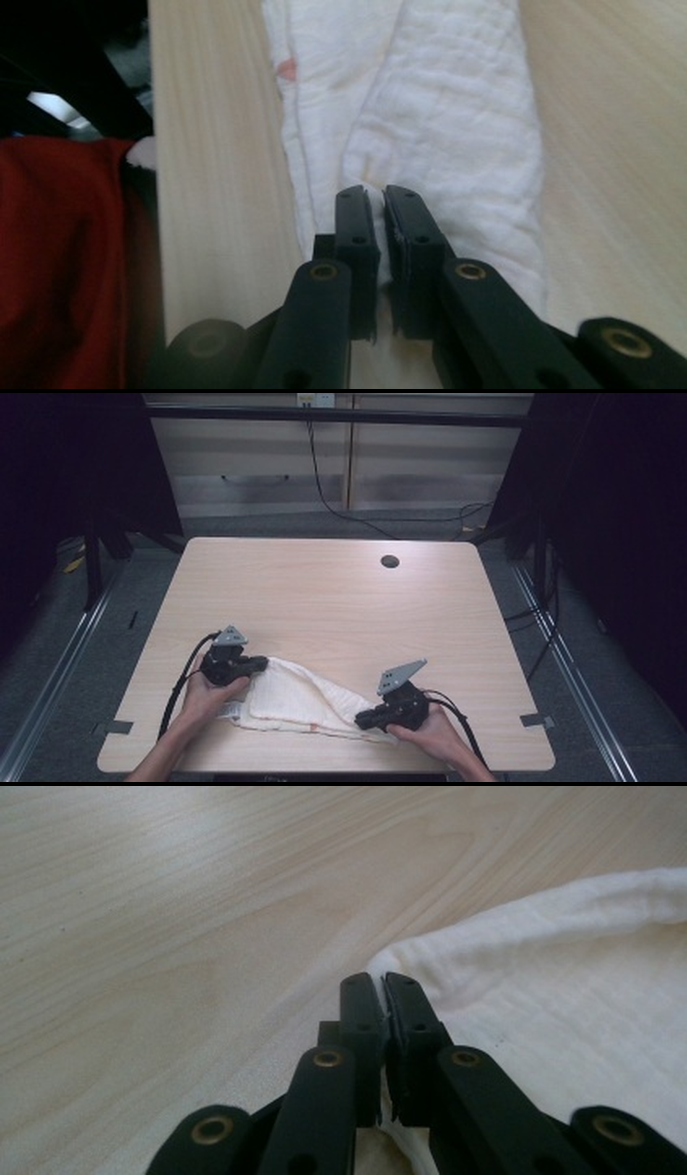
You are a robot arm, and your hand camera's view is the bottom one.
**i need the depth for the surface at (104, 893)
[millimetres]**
Its depth is about 128 millimetres.

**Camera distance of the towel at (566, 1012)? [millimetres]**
I'd say 112 millimetres.

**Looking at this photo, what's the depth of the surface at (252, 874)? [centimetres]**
Roughly 14.1 centimetres.

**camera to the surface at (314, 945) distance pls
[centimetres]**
Approximately 12.9 centimetres.

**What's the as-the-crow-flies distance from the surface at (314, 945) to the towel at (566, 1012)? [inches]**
My estimate is 3.4 inches.

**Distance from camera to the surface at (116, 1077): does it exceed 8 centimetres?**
Yes

